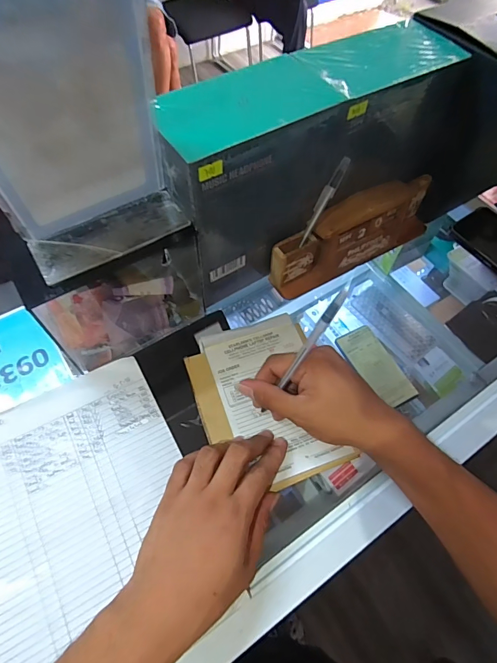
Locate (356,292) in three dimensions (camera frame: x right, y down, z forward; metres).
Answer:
(0.223, -0.080, 0.793)

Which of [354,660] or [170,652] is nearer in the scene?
[170,652]

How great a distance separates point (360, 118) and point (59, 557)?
1.557 ft

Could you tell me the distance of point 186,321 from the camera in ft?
1.453

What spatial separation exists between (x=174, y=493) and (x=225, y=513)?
0.049 m

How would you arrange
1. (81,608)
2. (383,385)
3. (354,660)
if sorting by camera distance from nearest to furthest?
(81,608) → (383,385) → (354,660)

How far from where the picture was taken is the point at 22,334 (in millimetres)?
423

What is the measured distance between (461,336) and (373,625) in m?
0.932

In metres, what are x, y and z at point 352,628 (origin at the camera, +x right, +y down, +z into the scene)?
(0.303, 0.865, 1.116)

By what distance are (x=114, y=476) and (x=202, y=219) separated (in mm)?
246

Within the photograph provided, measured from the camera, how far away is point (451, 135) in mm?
451

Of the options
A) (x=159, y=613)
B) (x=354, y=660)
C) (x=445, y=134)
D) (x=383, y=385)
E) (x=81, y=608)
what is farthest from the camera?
(x=354, y=660)

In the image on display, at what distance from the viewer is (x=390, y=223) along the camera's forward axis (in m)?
0.479

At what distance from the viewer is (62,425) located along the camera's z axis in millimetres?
370

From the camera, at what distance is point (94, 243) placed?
32.0 centimetres

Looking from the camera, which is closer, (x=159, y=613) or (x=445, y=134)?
(x=159, y=613)

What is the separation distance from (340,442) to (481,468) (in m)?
1.543

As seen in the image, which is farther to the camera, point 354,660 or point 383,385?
point 354,660

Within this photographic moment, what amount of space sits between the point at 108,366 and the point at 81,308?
0.064 m

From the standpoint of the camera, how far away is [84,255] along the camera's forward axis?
31.4cm

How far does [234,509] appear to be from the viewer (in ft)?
0.971

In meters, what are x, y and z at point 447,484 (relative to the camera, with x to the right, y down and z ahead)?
(0.162, 0.124, 0.311)

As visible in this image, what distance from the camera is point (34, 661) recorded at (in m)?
0.285
